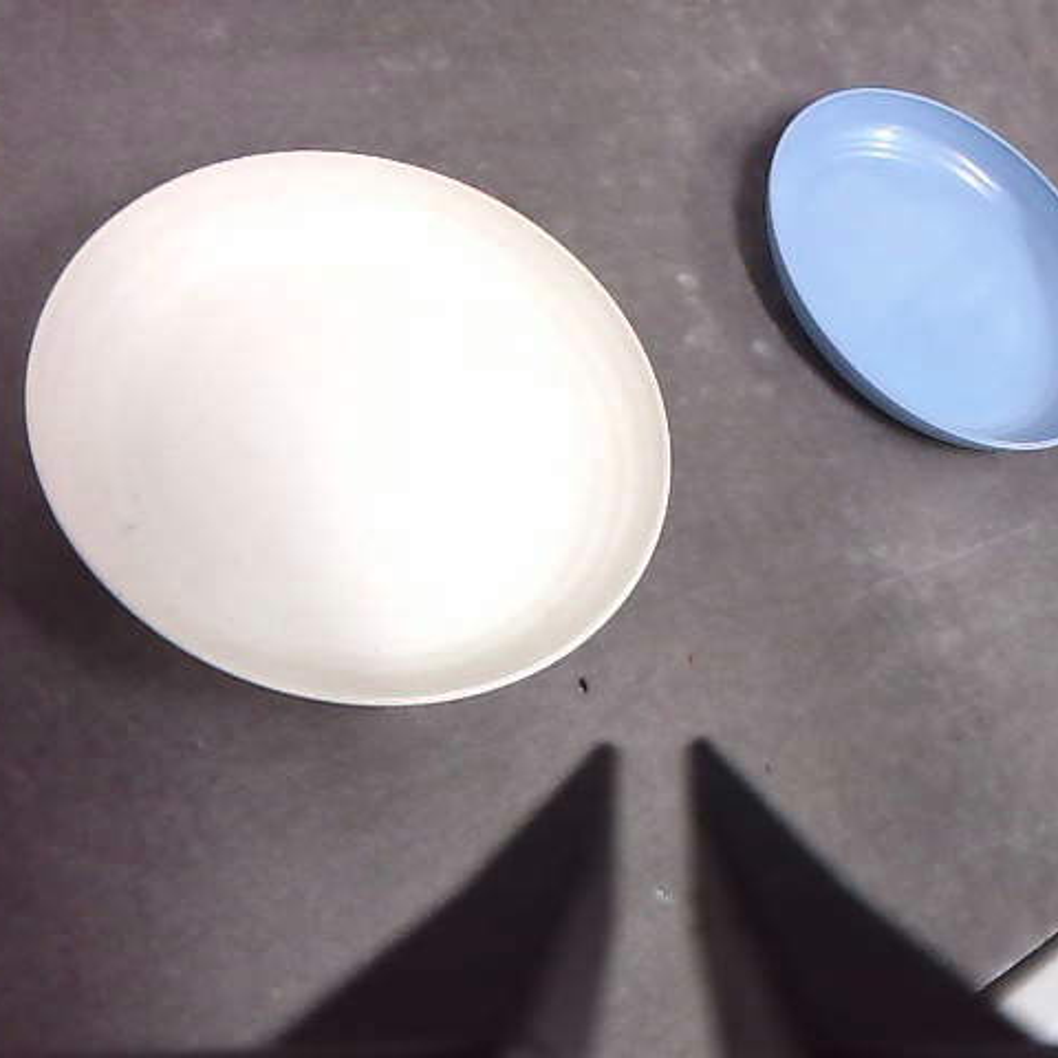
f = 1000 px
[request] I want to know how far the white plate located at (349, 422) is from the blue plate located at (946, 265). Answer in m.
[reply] The segment joining the white plate located at (349, 422) and the blue plate located at (946, 265) has a length of 0.309 meters.
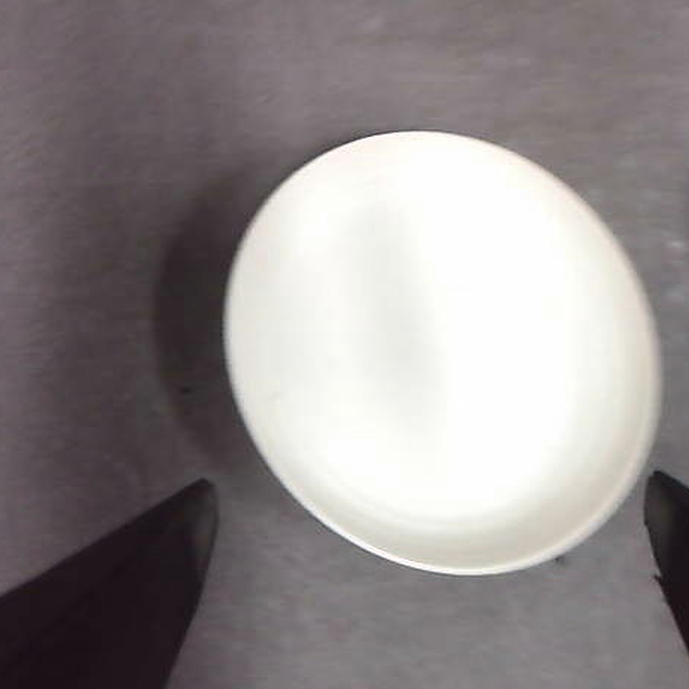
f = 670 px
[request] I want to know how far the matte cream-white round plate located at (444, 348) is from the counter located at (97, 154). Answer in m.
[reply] The segment joining the matte cream-white round plate located at (444, 348) and the counter located at (97, 154) has a length of 0.178 meters.
